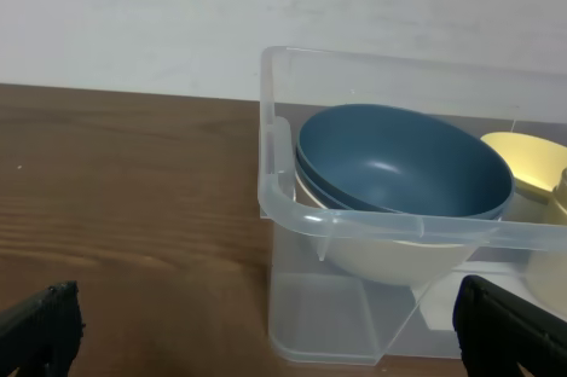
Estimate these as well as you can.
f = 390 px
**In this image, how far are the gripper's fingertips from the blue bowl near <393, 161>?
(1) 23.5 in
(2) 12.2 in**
(2) 12.2 in

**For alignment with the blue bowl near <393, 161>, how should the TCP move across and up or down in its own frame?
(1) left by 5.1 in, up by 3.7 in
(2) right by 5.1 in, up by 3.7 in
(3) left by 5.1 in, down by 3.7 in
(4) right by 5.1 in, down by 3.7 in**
(4) right by 5.1 in, down by 3.7 in

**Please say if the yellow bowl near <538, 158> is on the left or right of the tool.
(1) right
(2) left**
(1) right

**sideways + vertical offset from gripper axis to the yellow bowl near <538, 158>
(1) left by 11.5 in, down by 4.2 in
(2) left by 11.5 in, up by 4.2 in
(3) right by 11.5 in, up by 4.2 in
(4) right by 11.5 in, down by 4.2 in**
(4) right by 11.5 in, down by 4.2 in

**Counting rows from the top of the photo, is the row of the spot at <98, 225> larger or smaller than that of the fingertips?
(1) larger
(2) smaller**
(2) smaller

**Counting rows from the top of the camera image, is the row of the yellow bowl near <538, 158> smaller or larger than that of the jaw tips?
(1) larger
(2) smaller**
(2) smaller

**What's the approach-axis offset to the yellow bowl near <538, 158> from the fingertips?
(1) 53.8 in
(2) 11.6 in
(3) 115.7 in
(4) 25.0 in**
(2) 11.6 in

